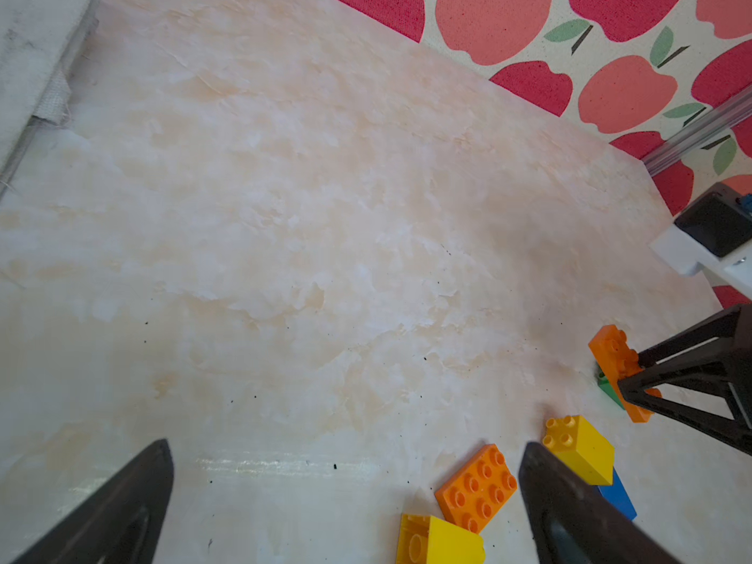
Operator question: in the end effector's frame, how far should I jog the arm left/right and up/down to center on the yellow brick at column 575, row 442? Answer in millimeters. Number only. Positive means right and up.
[+182, -165]
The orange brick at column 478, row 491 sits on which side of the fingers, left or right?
right
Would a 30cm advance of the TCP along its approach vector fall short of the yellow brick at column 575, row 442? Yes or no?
No
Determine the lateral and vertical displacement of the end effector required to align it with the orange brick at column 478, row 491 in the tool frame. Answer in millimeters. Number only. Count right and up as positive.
[+92, -161]
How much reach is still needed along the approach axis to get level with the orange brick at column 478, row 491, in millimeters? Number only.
89
